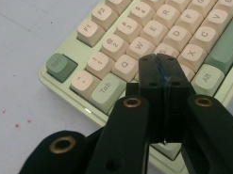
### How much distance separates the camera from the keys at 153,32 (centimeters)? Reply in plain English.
In camera coordinates, the keys at 153,32 has a depth of 15.9 cm.

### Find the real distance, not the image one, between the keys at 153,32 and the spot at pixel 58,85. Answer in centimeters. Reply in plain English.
Going straight from the keys at 153,32 to the spot at pixel 58,85 covers 8.6 cm.

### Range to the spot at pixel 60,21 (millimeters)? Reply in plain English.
The spot at pixel 60,21 appears at a camera distance of 243 mm.

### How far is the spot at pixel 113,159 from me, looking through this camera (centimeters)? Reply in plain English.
The distance from the camera to the spot at pixel 113,159 is 5.5 cm.

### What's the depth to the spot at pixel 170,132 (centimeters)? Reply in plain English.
Relative to the camera, the spot at pixel 170,132 sits at a depth of 8.7 cm.

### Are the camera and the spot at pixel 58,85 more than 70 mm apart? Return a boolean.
True

